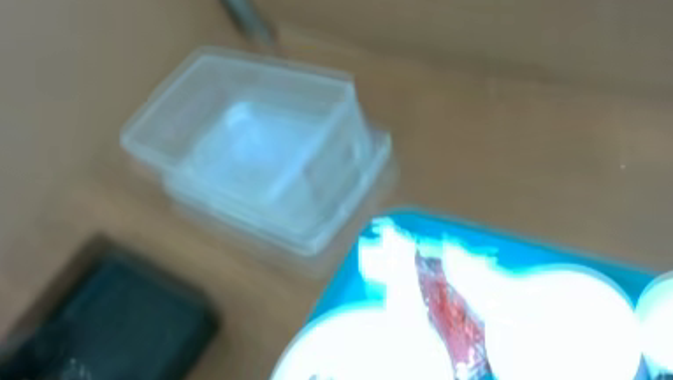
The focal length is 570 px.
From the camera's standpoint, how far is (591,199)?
573 millimetres

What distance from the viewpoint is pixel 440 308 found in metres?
0.529

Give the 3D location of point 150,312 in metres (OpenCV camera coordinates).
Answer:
(-0.219, 0.144, 0.685)

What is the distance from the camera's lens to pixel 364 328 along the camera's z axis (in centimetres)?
56.3

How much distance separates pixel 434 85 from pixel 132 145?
17.44 inches

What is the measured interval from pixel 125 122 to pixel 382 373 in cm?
72.5

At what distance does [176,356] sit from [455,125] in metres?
0.428

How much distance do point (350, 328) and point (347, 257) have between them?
3.81 inches

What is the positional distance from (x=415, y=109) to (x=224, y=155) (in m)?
0.297

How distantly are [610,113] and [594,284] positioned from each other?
25.5 cm

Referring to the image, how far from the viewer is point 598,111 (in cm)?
63.9

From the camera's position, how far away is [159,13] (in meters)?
1.031

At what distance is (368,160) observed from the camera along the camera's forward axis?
71.5 cm

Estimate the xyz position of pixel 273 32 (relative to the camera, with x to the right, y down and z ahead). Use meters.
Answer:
(-0.116, -0.291, 1.063)

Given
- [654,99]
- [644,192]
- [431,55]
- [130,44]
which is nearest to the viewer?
[644,192]

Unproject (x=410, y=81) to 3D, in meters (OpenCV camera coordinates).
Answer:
(0.107, -0.155, 0.816)

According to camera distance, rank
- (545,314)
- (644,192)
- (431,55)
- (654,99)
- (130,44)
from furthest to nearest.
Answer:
(130,44)
(431,55)
(654,99)
(644,192)
(545,314)

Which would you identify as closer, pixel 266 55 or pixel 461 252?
pixel 461 252

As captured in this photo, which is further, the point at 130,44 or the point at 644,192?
the point at 130,44

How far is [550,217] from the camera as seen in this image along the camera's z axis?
0.581 meters

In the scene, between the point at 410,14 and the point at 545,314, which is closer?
the point at 545,314

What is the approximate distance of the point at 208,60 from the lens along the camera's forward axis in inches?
36.03

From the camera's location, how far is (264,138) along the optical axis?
0.853m
